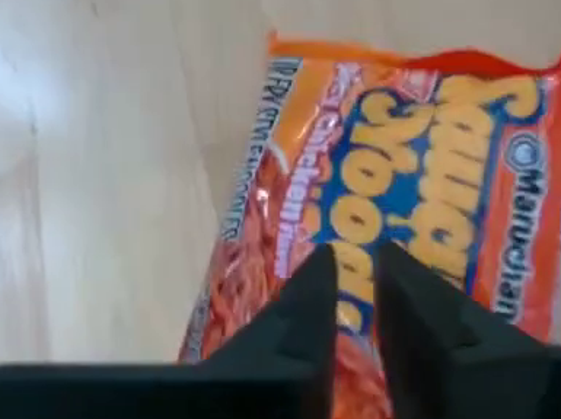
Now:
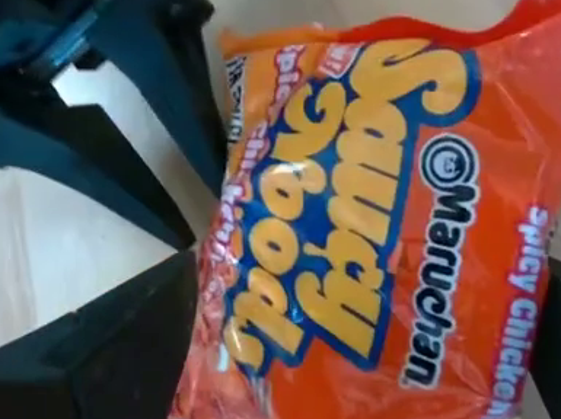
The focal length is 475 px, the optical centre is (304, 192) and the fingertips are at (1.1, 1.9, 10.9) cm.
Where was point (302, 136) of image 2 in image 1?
[385, 128]
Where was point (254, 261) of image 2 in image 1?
[335, 235]
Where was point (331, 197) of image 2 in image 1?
[422, 176]
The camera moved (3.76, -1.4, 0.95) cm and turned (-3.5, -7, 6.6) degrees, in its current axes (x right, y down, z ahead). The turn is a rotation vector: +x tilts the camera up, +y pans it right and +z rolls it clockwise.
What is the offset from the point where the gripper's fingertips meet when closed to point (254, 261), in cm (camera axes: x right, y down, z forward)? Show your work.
Same point in image 1: (335, 235)
Lens distortion: small
Corrected for the turn = (335, 235) rotated by (3.5, 7, -6.6) degrees = (397, 199)
Parallax in x = 397 - 254 = 143 px
Pixels from centre = 397 - 304 = 93 px
Depth = (focal length × move right - pixels from centre × move ahead) / parallax = (475 × 3.76 - 93 × 0.95) / 143 = (1786 - 88.35) / 143 = 1697.65 / 143 = 11.9 cm
Right of the camera = (x - centre x) × depth / focal length = (254 - 304) × 11.9 / 475 = -1.3 cm
Down from the camera = (y - centre y) × depth / focal length = (261 - 192) × 11.9 / 475 = 1.7 cm
Offset = (right, down, depth) - fingertips = (-1.3, 1.7, 11.9) - (1.1, 1.9, 10.9) = (-2.4, -0.2, 1.0) cm
Between the fingers? maybe
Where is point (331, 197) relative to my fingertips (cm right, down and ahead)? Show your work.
Same point in image 1: (422, 176)
Lens distortion: small
Corrected for the turn = (422, 176) rotated by (3.5, 7, -6.6) degrees = (482, 128)
Parallax in x = 482 - 331 = 151 px
Pixels from centre = 482 - 304 = 178 px
Depth = (focal length × move right - pixels from centre × move ahead) / parallax = (475 × 3.76 - 178 × 0.95) / 151 = (1786 - 169.1) / 151 = 1616.9 / 151 = 10.7 cm
Right of the camera = (x - centre x) × depth / focal length = (331 - 304) × 10.7 / 475 = 0.6 cm
Down from the camera = (y - centre y) × depth / focal length = (197 - 192) × 10.7 / 475 = 0.1 cm
Offset = (right, down, depth) - fingertips = (0.6, 0.1, 10.7) - (1.1, 1.9, 10.9) = (-0.5, -1.8, -0.2) cm
Between the fingers? maybe
